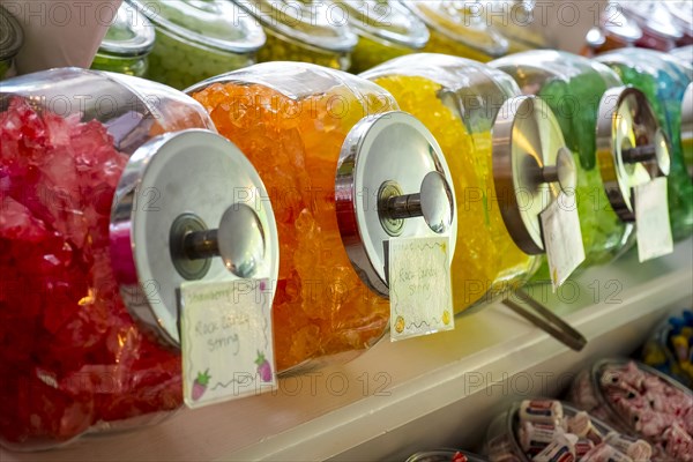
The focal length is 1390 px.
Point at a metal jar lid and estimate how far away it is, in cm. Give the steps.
Pixel: (188, 224)
Edge pixels: (142, 323), (225, 141)
Apparent size = √((225 − 142)² + (323 − 141)²) = 200 px
Physical size ≈ 12.7 cm
Depth = focal length × physical size ÷ apparent size = 1390 × 12.7 ÷ 200 = 88.3 cm
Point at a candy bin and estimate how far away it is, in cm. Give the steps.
Pixel: (330, 208)
Edge pixels: (305, 65), (365, 347)
Apparent size = √((365 − 305)² + (347 − 65)²) = 288 px
Physical size ≈ 22.2 cm
Depth = focal length × physical size ÷ apparent size = 1390 × 22.2 ÷ 288 = 107.1 cm
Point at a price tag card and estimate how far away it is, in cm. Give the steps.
Pixel: (225, 341)
Edge pixels: (221, 401), (231, 281)
Apparent size = √((231 − 221)² + (401 − 281)²) = 120 px
Physical size ≈ 7.7 cm
Depth = focal length × physical size ÷ apparent size = 1390 × 7.7 ÷ 120 = 89.2 cm
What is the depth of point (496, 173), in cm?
127.8
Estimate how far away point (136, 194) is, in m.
0.851
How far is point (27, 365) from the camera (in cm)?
88.4
